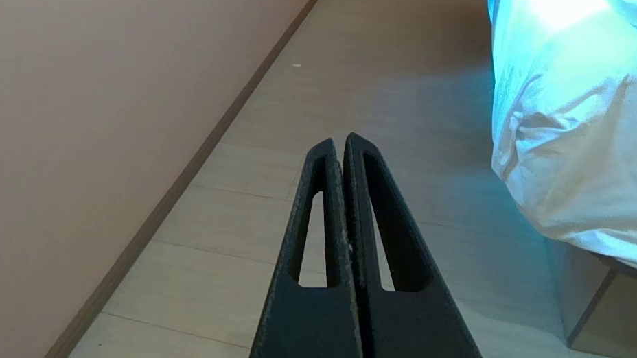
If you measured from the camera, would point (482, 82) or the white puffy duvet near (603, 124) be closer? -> I'd say the white puffy duvet near (603, 124).
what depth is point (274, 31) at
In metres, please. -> Around 1.560 metres.
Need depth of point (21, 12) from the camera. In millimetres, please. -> 564 millimetres or so.
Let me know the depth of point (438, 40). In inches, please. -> Roughly 69.6 inches from the viewpoint.
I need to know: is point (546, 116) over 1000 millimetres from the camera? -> No
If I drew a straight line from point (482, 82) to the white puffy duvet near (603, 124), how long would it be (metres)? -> That's roughly 1.077 metres.
